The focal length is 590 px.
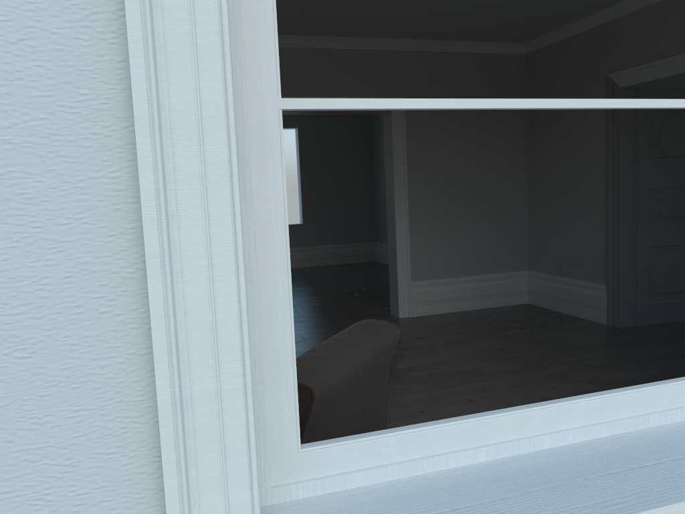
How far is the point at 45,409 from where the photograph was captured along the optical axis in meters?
0.78

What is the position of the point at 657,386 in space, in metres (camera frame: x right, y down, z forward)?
(0.68, 0.29, 1.28)

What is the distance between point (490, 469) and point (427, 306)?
5010 millimetres

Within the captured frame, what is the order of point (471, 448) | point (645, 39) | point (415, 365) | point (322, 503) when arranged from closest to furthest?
point (322, 503) → point (471, 448) → point (415, 365) → point (645, 39)

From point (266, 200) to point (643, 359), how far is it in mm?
4104

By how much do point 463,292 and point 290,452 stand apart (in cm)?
534

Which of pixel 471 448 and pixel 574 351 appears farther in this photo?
pixel 574 351

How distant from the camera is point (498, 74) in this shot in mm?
6153

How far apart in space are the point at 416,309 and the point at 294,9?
3.07 m

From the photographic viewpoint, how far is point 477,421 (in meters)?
1.15

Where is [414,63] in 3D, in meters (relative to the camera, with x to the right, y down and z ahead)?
(0.71, -1.87, 5.86)

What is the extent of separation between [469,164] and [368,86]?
1.33m

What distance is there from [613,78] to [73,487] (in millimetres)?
5351

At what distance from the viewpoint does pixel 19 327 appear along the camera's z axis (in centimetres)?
76

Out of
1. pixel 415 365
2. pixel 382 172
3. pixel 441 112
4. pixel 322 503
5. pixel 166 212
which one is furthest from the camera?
pixel 382 172

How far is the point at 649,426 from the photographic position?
127 centimetres

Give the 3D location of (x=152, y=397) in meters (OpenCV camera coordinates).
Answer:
(-0.26, 0.20, 0.82)

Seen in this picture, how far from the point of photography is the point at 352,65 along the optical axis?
5.68 m

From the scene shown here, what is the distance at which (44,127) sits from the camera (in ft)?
2.47

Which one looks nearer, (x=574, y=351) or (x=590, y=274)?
(x=574, y=351)

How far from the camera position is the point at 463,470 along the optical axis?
3.66 ft

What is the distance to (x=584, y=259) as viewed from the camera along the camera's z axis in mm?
5608

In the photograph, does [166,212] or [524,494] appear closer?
[166,212]
